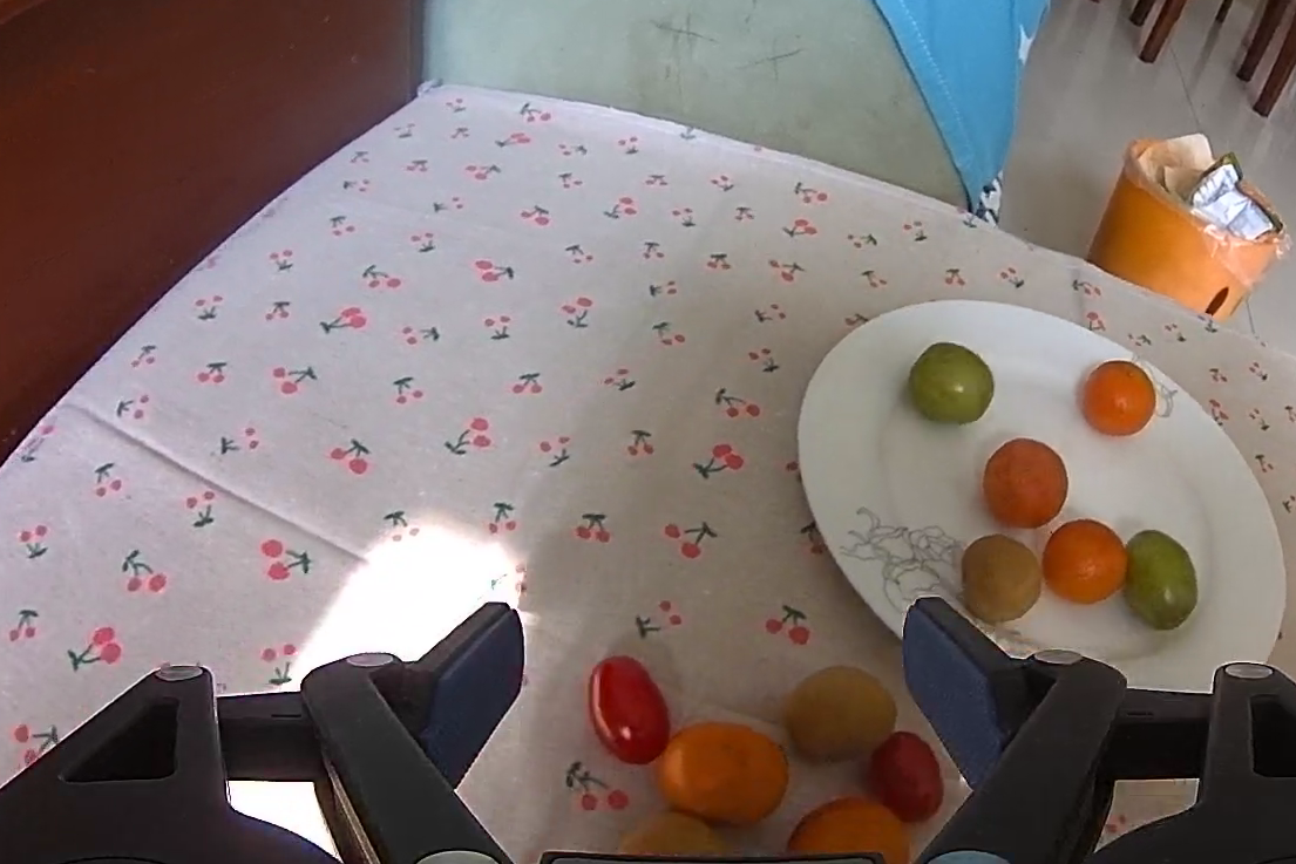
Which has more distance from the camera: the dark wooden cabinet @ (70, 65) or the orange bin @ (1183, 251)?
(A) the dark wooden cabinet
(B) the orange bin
(B)
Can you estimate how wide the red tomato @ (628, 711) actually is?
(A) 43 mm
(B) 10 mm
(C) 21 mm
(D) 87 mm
(C)
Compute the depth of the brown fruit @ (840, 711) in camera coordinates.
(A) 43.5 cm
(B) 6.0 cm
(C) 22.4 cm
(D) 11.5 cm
(C)
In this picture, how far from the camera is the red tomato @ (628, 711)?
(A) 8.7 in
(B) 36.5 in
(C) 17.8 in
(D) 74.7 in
(A)
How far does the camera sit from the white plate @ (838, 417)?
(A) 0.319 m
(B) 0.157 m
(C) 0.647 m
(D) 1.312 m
(A)
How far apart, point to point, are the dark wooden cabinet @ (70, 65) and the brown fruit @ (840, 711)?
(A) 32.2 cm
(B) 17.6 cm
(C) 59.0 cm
(A)
